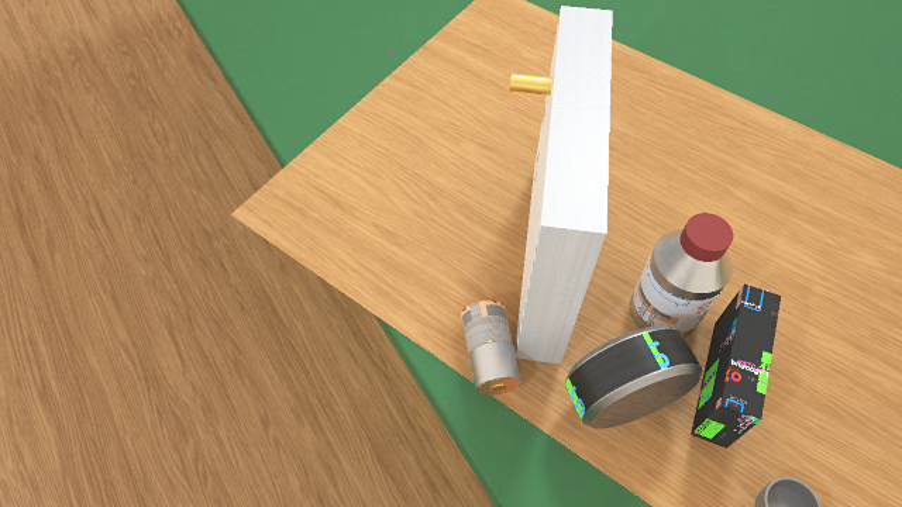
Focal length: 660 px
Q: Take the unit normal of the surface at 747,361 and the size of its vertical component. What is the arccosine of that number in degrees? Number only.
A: 0
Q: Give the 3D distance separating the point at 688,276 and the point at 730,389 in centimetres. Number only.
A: 7.6
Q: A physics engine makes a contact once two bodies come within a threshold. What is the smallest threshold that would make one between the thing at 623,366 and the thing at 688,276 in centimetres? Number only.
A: 2.0
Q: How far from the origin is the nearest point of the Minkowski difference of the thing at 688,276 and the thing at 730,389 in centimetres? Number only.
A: 1.2
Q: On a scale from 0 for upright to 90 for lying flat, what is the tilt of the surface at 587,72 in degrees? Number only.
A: 90
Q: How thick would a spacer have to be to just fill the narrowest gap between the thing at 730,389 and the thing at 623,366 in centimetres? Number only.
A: 1.2
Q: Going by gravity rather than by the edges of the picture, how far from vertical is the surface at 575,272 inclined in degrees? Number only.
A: 0
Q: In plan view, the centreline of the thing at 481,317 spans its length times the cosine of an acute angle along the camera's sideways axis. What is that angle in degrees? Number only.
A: 81
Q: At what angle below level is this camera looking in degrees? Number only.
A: 57
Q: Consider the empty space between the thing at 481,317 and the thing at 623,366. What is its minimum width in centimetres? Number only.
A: 3.2
